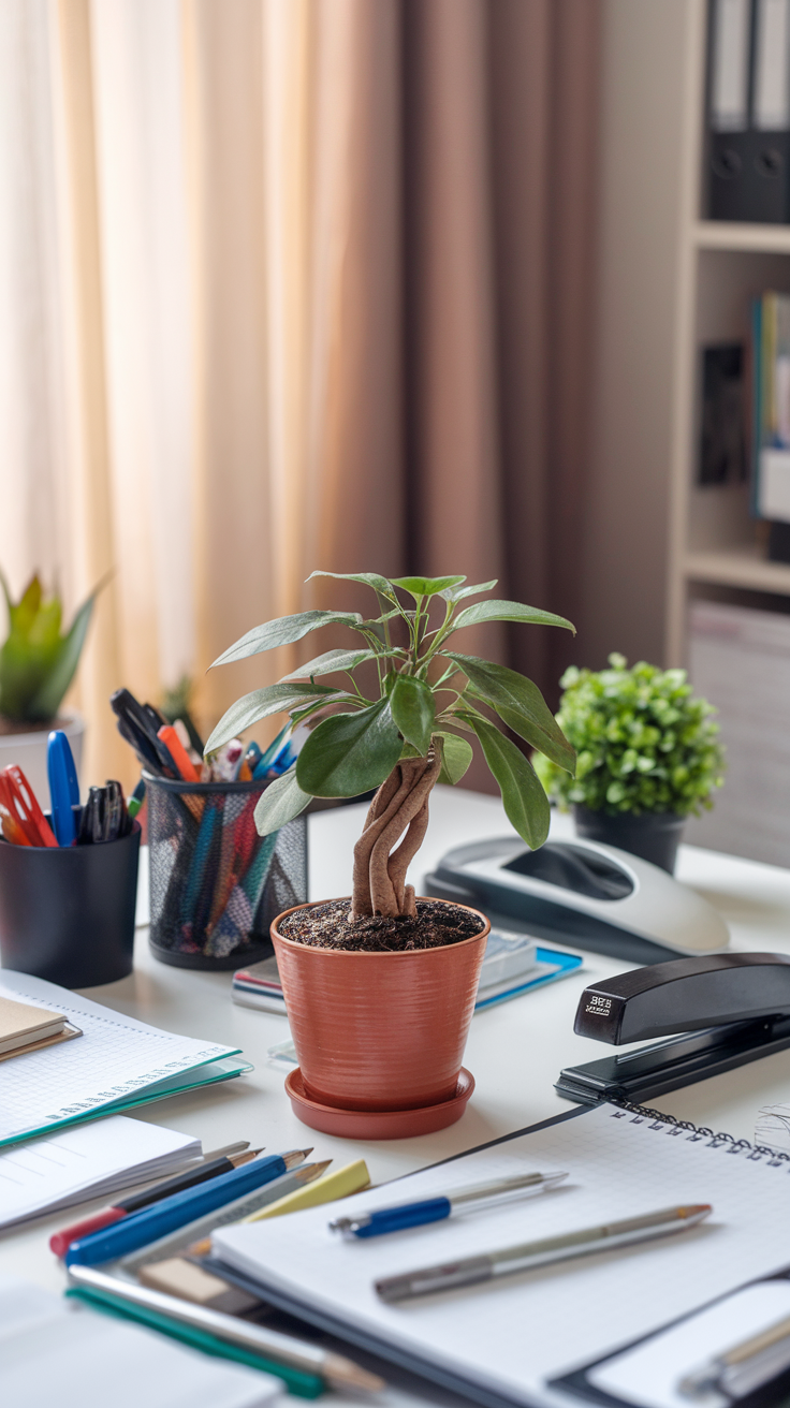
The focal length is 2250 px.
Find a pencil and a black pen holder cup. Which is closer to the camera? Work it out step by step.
Pencil: pixel (233, 1331), depth ~ 78.8 cm
Black pen holder cup: pixel (217, 874), depth ~ 114.7 cm
Compare the depths: 78.8 < 114.7
Answer: pencil
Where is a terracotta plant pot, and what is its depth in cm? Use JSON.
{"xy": [379, 1021], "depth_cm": 94.0}
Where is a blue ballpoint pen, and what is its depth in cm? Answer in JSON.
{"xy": [177, 1211], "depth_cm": 85.9}
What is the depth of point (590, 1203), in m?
0.872
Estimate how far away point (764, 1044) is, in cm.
105.7
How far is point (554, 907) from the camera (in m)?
1.214
